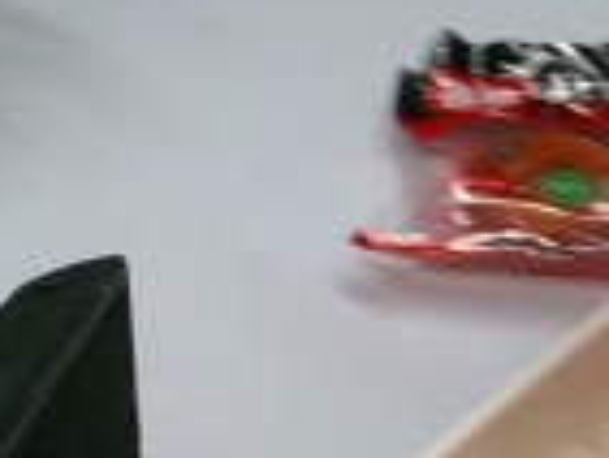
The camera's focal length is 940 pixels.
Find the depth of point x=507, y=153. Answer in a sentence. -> In camera coordinates, point x=507, y=153 has a depth of 34.4 cm.
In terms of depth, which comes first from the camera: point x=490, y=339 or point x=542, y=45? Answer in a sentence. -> In this photo, of point x=490, y=339 and point x=542, y=45, the one closer to the camera is point x=490, y=339.
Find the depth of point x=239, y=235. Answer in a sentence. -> The estimated depth of point x=239, y=235 from the camera is 35.2 cm.
